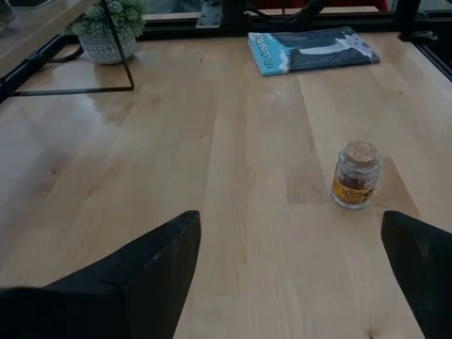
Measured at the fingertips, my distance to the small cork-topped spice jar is 7.0in.
